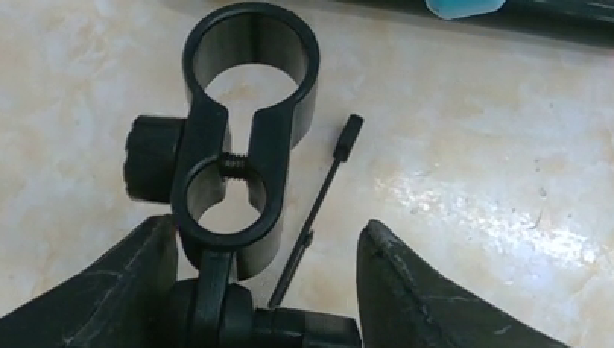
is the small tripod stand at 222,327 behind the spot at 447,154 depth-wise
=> no
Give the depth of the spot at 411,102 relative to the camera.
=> ~13.1 in
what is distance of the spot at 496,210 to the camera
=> ~12.5 in
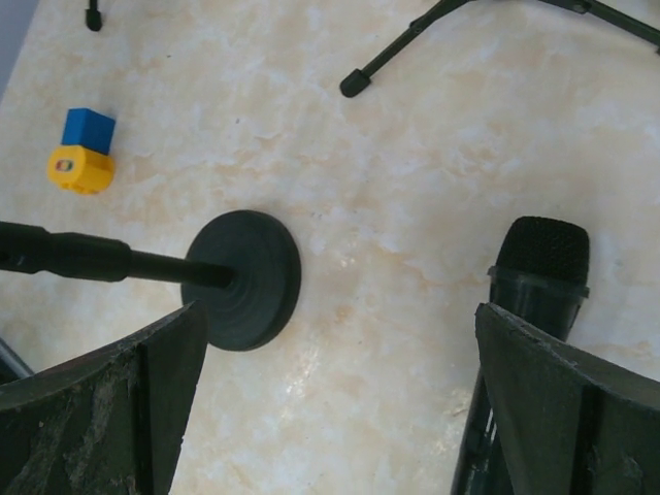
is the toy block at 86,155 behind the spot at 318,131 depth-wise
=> yes
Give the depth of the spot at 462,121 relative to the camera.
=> ~11.4 in
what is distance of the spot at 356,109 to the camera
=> ~13.0 in
